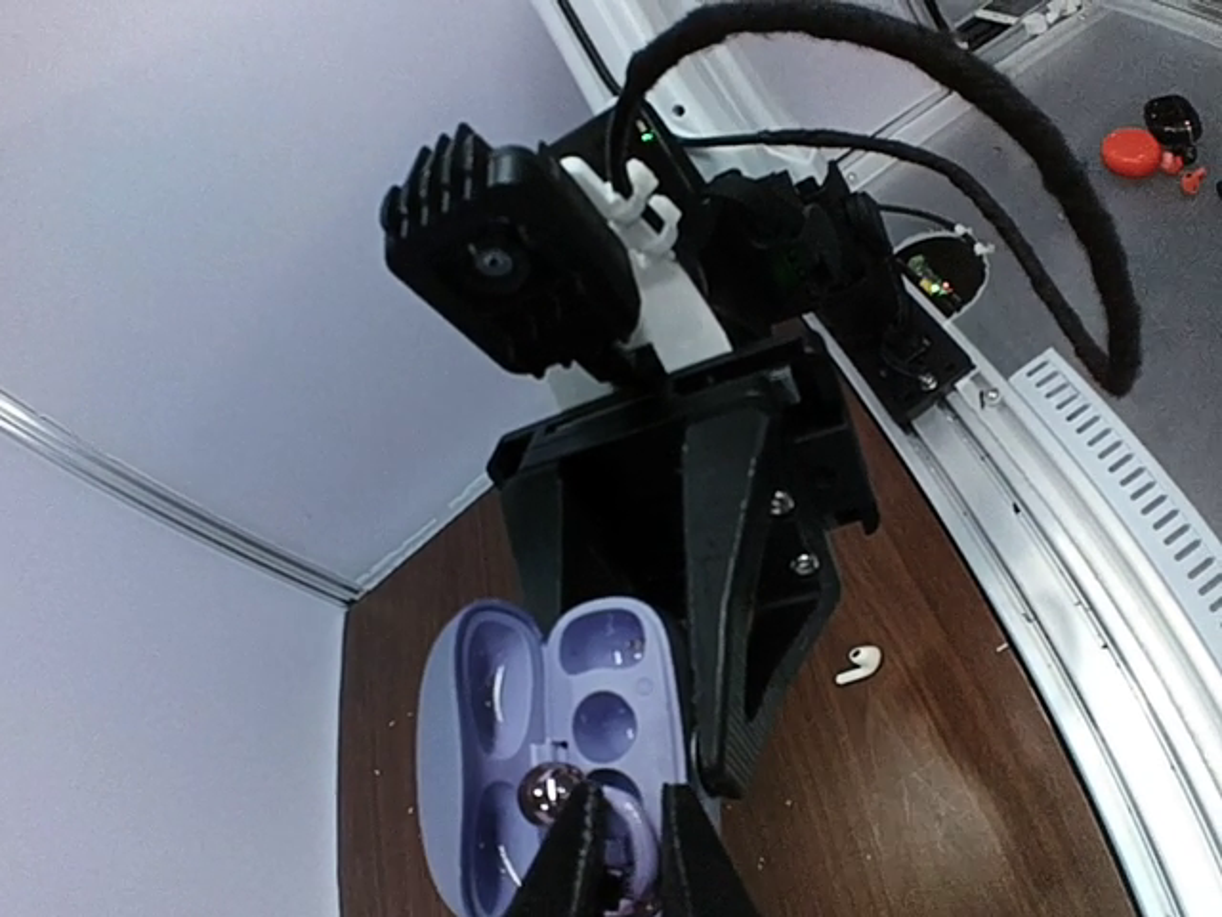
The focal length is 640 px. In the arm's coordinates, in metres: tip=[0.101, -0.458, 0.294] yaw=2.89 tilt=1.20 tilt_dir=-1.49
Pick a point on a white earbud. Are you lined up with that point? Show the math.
White earbud: at (867, 658)
Where the gripper would land if it went straight down: (980, 839)
Gap right in the image: about -0.047 m
Gap up in the image: about 0.118 m
Image right, in the arm's axes = (cos(yaw), sin(yaw)) = (cos(2.89), sin(2.89)) = (-0.969, 0.249)
Image up, in the arm's axes = (-sin(yaw), cos(yaw)) = (-0.249, -0.969)
Move = gap right * image right + gap up * image up = -0.047 * (-0.969, 0.249) + 0.118 * (-0.249, -0.969) = (0.016, -0.126) m
Target = tip + move = (0.101, -0.458) + (0.016, -0.126) = (0.117, -0.584) m
Length of the move = sqrt(0.016^2 + (-0.126)^2) = 0.127 m
Lined up (within 0.02 m)? 0.127 >= 0.02, so no
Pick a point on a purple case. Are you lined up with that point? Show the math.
Purple case: at (516, 702)
Where the gripper would land if it went straight down: (980, 839)
Gap right in the image: about -0.024 m
Gap up in the image: about 0.022 m
Image right, in the arm's axes = (cos(yaw), sin(yaw)) = (cos(2.89), sin(2.89)) = (-0.969, 0.249)
Image up, in the arm's axes = (-sin(yaw), cos(yaw)) = (-0.249, -0.969)
Move = gap right * image right + gap up * image up = -0.024 * (-0.969, 0.249) + 0.022 * (-0.249, -0.969) = (0.018, -0.027) m
Target = tip + move = (0.101, -0.458) + (0.018, -0.027) = (0.119, -0.485) m
Length of the move = sqrt(0.018^2 + (-0.027)^2) = 0.032 m
Lined up (within 0.02 m)? 0.032 >= 0.02, so no
